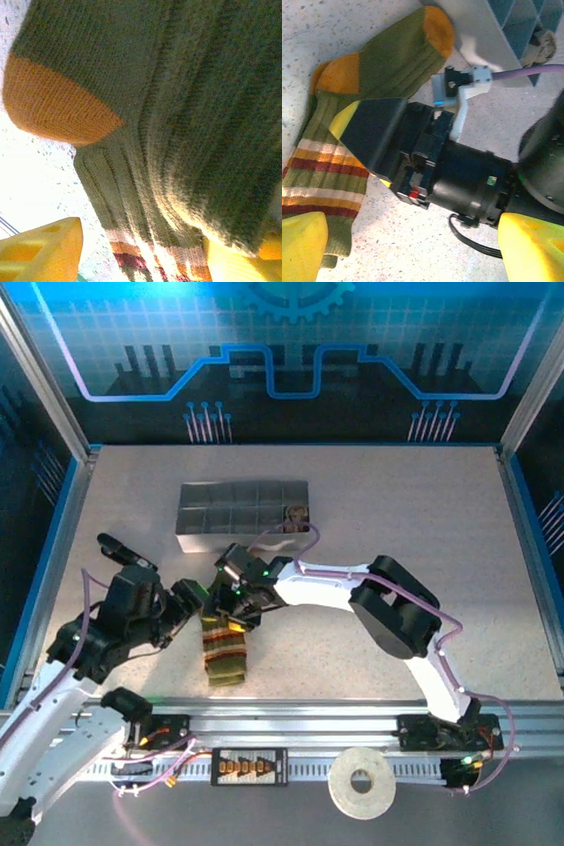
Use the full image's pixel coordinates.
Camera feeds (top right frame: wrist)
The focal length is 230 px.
(1) how much do we translate the arm in the plane normal to the approach direction to target the grey tray at (494, 32)
a: 10 cm left / 6 cm up b: 10 cm right / 6 cm up c: 10 cm left / 6 cm down d: 10 cm right / 6 cm down
Solution: b
(2) Straight-line distance, gripper fingertips to the olive sock at (329, 170)?
a: 15 cm b: 31 cm c: 66 cm d: 7 cm
Solution: a
(3) How far away does the grey tray at (494, 32) sit from the point where this was shot?
a: 126 cm b: 58 cm c: 27 cm
Solution: c
